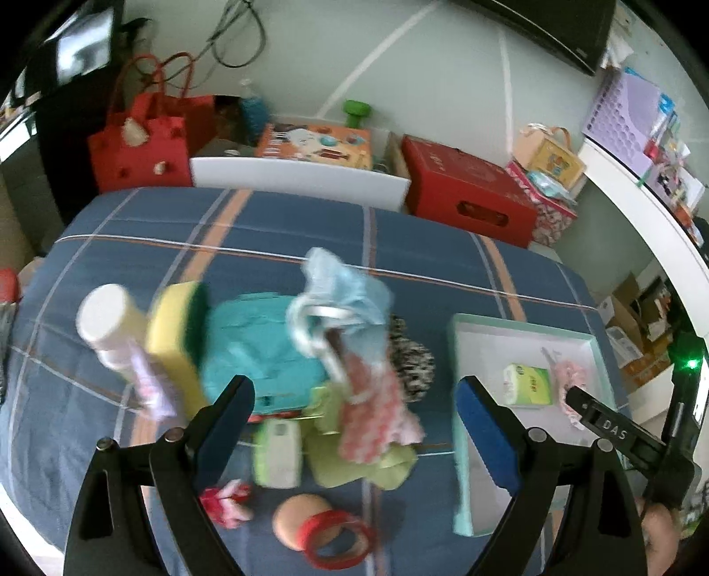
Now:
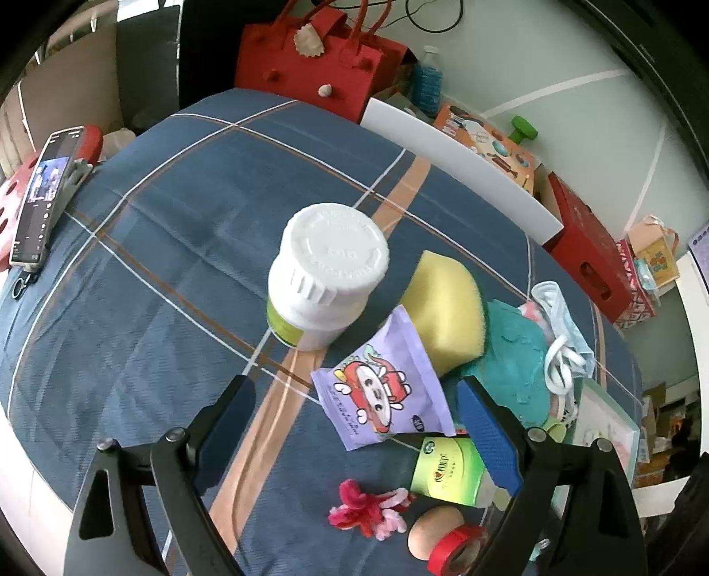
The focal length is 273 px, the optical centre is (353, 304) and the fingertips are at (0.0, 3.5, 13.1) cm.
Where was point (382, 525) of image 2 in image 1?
[226, 514]
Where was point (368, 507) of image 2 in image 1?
[208, 500]
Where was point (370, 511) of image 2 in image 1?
[210, 502]
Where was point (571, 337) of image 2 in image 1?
[335, 292]
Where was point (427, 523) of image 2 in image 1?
[283, 512]
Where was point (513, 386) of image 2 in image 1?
[245, 366]
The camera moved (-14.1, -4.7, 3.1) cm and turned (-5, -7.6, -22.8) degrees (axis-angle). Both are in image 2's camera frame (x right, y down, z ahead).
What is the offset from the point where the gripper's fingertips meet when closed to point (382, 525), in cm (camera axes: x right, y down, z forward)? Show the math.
Same point in image 1: (226, 514)
Lens distortion: too large to triangulate
Depth ≈ 13.3 cm
Right of the camera ≈ 1.9 cm
Down from the camera ≈ 14.2 cm
From the fingertips = (right, down, depth) - fingertips = (1.9, 14.2, 13.3) - (0.0, 3.5, 13.1) = (1.9, 10.7, 0.2) cm
Between the fingers? no
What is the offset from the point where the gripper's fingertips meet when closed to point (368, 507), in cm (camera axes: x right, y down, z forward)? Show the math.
Same point in image 1: (208, 500)
Lens distortion: too large to triangulate
Depth ≈ 13.9 cm
Right of the camera ≈ 1.0 cm
Down from the camera ≈ 13.0 cm
From the fingertips = (right, down, depth) - fingertips = (1.0, 13.0, 13.9) - (0.0, 3.5, 13.1) = (1.0, 9.5, 0.8) cm
Between the fingers? no
